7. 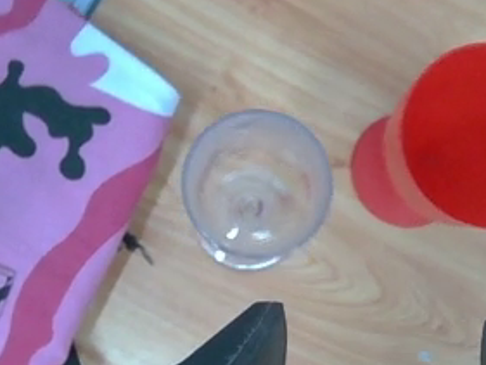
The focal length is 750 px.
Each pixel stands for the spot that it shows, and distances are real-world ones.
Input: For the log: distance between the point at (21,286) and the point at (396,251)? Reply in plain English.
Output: About 8.7in apart.
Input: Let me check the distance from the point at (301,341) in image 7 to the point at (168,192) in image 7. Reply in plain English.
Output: About 4.9in apart.
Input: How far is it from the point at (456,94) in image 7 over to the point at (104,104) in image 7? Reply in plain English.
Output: 7.3in or so.
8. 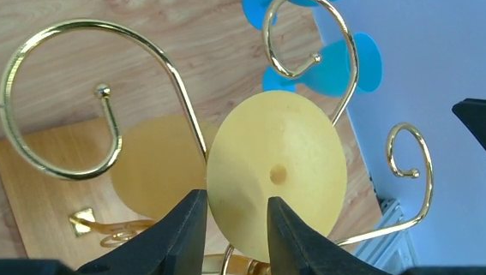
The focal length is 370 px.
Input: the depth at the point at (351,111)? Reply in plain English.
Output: It's about 32.4in away.
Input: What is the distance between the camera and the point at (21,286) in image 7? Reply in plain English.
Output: I'd say 16.4in.
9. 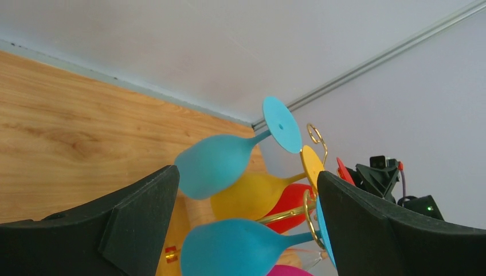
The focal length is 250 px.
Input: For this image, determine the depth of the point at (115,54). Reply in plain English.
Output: Estimated at 20.0in.
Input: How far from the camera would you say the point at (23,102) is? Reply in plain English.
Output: The camera is 14.8in from the point at (23,102).
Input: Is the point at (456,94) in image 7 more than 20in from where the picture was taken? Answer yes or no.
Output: No
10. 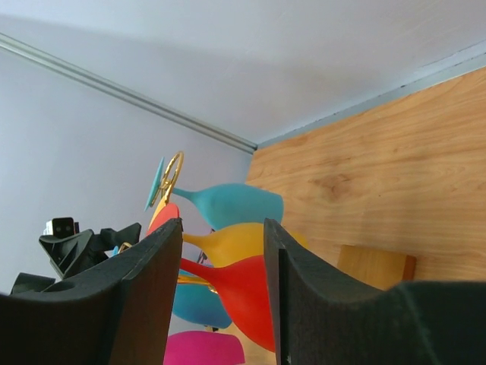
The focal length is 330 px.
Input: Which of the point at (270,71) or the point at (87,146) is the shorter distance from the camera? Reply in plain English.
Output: The closer one is the point at (270,71).
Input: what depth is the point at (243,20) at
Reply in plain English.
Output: Around 20.7in.
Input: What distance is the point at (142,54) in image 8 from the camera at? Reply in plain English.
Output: Roughly 18.7in from the viewpoint.
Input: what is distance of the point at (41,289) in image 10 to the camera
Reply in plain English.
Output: It's 20.9in away.
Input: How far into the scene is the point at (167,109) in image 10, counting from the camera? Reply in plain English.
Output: Close to 37.8in.
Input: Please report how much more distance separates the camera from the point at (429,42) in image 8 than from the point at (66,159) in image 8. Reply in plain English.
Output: Depth difference is 10.2in.
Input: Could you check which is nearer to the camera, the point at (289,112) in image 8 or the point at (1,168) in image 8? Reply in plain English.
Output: The point at (289,112) in image 8 is in front.
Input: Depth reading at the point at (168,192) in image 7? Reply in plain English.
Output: I'd say 18.8in.
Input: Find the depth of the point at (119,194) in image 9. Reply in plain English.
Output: Maybe 3.8in.
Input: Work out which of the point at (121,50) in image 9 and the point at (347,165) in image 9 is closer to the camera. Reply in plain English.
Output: the point at (121,50) in image 9
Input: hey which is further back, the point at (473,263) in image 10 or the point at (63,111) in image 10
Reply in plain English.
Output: The point at (63,111) in image 10, it's more distant.
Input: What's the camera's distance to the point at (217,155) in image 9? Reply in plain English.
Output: Its depth is about 12.8in.
